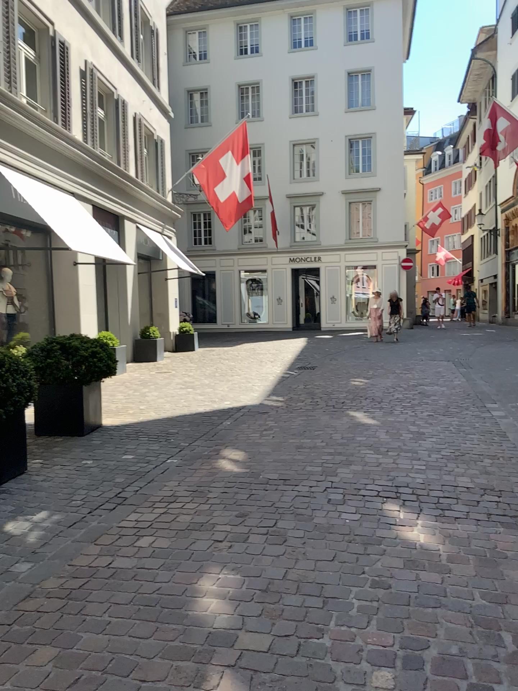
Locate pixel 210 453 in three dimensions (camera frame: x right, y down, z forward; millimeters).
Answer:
(-419, 929, 4852)

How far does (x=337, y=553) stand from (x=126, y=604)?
105 cm

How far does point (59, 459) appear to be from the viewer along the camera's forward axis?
4.85m

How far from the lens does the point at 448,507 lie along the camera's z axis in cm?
350

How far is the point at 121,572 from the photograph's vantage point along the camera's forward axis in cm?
275

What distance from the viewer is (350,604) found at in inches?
94.5

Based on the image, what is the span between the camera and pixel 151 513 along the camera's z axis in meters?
3.53

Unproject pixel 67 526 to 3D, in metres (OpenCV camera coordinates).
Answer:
(-1.13, 1.08, 3.38)

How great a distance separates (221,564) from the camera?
9.16ft

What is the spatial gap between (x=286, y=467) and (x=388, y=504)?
1.03 meters

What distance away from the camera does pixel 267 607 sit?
239 centimetres

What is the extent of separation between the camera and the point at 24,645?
7.24ft

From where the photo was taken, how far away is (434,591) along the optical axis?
2.50m

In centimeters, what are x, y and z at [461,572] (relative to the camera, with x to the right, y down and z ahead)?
(94, 107, 268)

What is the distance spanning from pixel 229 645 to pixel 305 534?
1043mm
